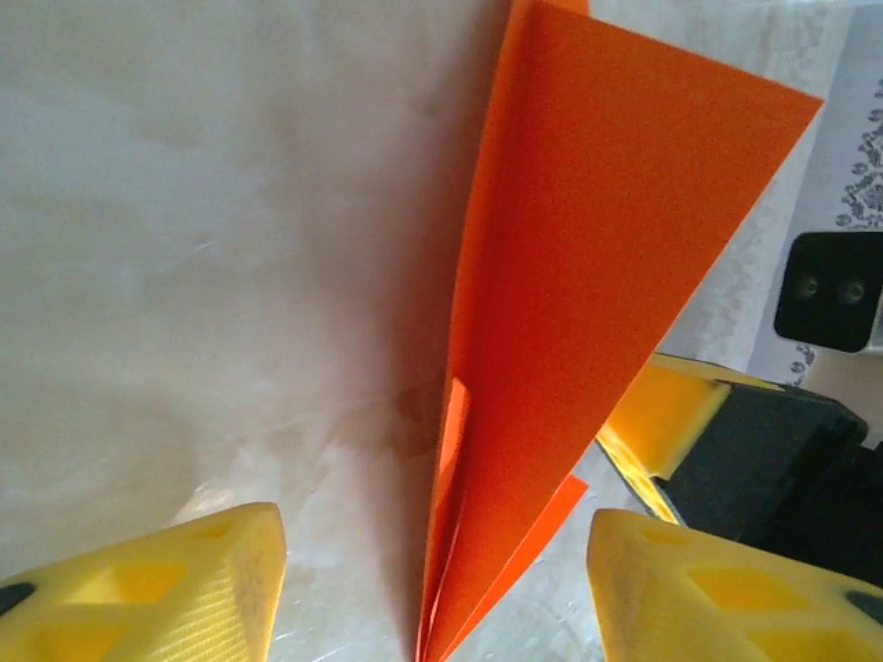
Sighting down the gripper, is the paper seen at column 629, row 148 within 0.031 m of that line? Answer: Nope.
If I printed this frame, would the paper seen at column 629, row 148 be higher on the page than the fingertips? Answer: Yep.
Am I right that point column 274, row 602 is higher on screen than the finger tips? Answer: Nope.
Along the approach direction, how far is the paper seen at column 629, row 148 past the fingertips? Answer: Approx. 0.044 m.
